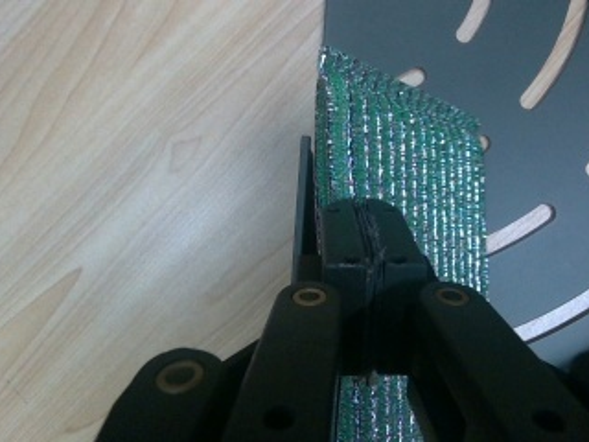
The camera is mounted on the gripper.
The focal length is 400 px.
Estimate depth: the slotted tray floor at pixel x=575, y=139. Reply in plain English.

Roughly 16.2 cm.

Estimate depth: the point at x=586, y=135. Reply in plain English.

Roughly 16.2 cm.

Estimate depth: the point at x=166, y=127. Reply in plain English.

Roughly 19.1 cm.

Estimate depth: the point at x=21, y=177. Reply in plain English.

Roughly 20.1 cm.

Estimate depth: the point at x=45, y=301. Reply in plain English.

Roughly 19.7 cm.

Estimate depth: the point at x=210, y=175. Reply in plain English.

Roughly 18.7 cm.

